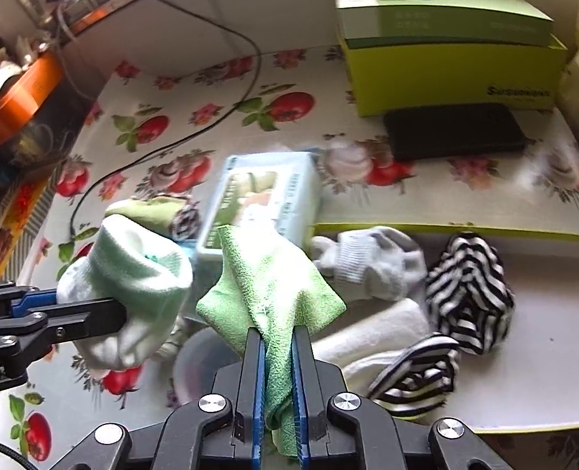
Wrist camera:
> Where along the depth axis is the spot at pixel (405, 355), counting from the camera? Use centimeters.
Around 20.6 cm
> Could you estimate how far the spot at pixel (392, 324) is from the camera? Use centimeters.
Around 22.7 cm
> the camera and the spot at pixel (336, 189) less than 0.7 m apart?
Yes
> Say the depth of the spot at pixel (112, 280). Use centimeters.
Around 14.8 cm
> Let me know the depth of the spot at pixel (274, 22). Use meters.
Around 0.461 m
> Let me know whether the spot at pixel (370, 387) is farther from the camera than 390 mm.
No
